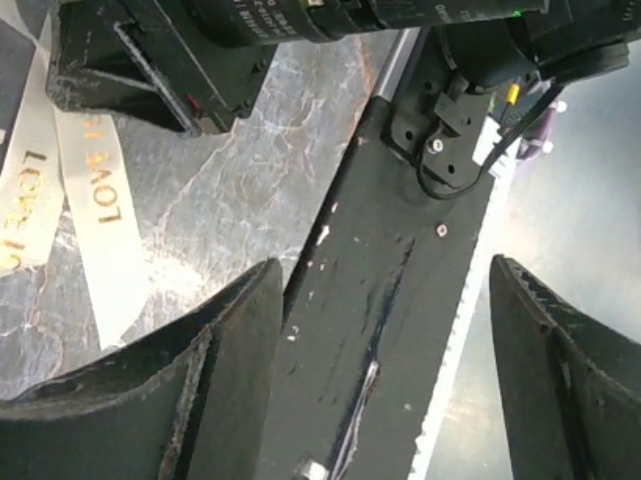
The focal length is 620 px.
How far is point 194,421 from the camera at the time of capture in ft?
0.301

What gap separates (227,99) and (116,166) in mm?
106

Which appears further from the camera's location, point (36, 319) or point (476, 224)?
point (476, 224)

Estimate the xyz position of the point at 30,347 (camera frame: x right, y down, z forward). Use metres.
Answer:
(-0.118, 0.044, 0.268)

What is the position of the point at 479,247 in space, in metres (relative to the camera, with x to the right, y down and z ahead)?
(0.109, 0.005, 0.414)

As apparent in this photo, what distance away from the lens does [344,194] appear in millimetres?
358

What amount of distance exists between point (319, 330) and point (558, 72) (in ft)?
0.649

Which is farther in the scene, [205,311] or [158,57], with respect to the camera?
[158,57]

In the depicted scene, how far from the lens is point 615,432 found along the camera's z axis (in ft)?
0.213

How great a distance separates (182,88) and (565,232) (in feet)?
1.181

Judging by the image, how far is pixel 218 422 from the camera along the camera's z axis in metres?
0.103

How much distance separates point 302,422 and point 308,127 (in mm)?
161

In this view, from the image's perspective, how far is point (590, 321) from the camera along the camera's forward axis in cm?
10.1

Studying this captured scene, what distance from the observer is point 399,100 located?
379mm

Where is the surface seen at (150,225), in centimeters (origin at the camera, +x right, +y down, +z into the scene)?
(-7.8, -0.7, 29.8)

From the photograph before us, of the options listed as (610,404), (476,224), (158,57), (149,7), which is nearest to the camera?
(610,404)

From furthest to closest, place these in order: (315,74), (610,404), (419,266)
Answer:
1. (419,266)
2. (315,74)
3. (610,404)

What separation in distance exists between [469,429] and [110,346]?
23.3 centimetres

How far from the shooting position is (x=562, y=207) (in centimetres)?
47.3

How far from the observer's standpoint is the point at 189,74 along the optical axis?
199mm

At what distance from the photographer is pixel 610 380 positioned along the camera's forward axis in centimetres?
7.6

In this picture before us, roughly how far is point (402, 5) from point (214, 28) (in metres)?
0.061

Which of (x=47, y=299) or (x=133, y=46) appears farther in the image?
(x=47, y=299)
